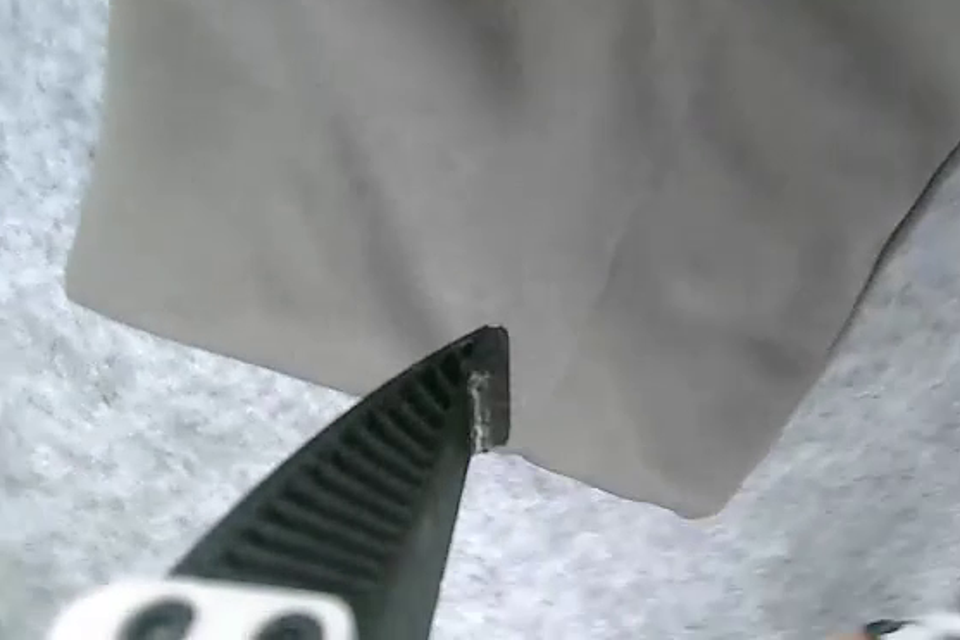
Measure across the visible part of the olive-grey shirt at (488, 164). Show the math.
True size ≈ 18.4 cm
Endpoints: (97, 164), (938, 164)
Size in pixels = 938 - 97 = 841 px
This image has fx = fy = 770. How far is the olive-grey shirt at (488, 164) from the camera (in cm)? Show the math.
Distance = focal length × true size / size in pixels = 770 × 18.4 / 841 = 16.8 cm
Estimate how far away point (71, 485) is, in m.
0.219
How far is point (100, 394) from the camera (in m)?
0.203
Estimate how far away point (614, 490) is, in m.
0.221
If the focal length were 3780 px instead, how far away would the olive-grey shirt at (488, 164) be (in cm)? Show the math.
Distance = focal length × true size / size in pixels = 3780 × 18.4 / 841 = 82.7 cm
